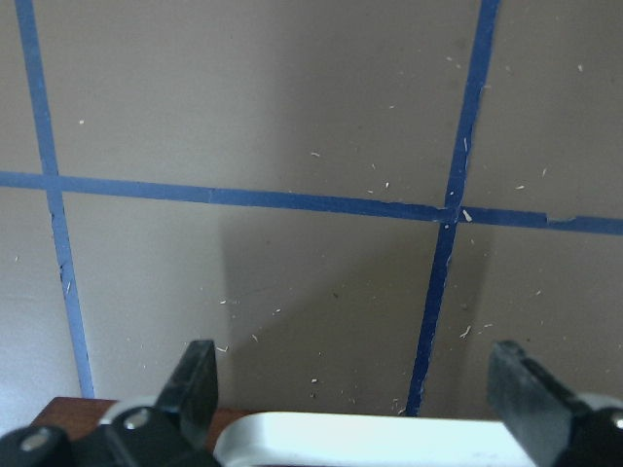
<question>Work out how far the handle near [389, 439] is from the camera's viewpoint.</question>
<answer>16cm</answer>
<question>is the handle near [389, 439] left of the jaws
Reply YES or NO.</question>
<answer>NO</answer>
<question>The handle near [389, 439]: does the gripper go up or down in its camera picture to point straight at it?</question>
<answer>down</answer>
